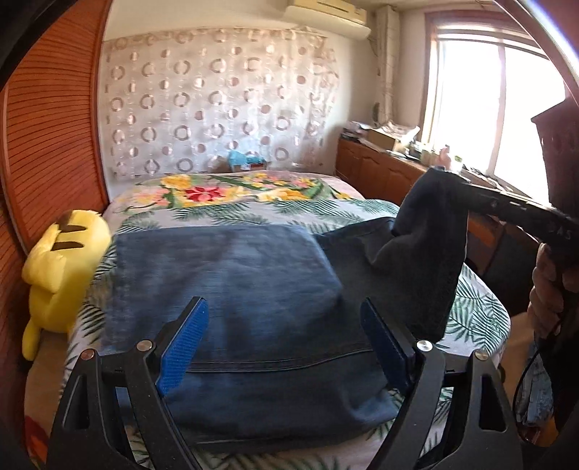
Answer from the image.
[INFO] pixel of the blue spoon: Blue spoon not visible
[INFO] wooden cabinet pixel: [380, 170]
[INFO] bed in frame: Yes
